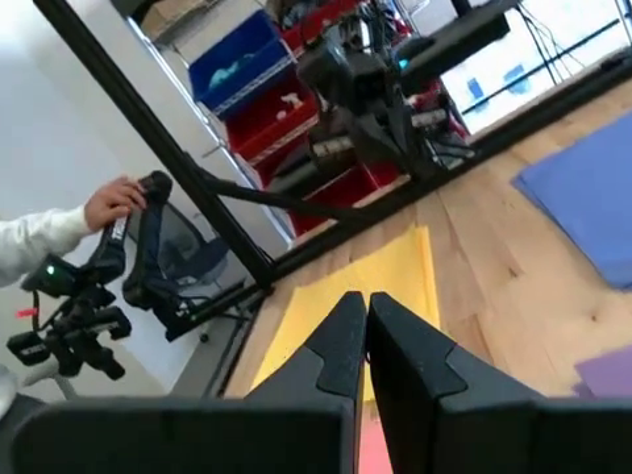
[INFO] pixel (317,65) or pixel (277,65) farther away: Pixel (277,65)
[INFO] estimated depth of pixel (506,365): 0.32 m
[INFO] depth of pixel (113,40): 2.60 m
[INFO] point-to-point distance pixel (456,374)–pixel (233,140): 2.43 m
[INFO] deeper of pixel (456,374) and pixel (510,59): Pixel (510,59)
